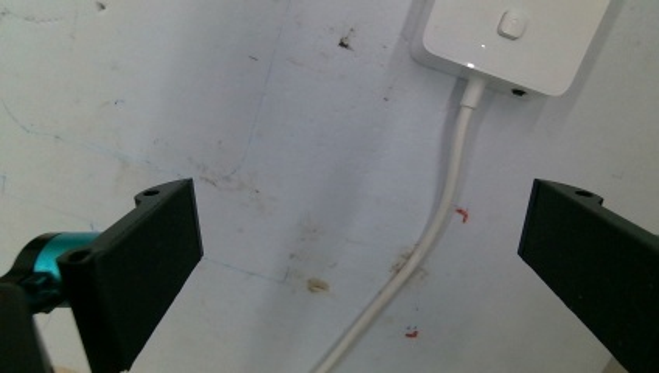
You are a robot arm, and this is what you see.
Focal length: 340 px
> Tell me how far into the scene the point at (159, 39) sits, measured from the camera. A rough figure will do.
21 cm.
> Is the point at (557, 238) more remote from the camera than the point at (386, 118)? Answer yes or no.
No.
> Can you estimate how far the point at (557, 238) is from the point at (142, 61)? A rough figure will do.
24 cm.
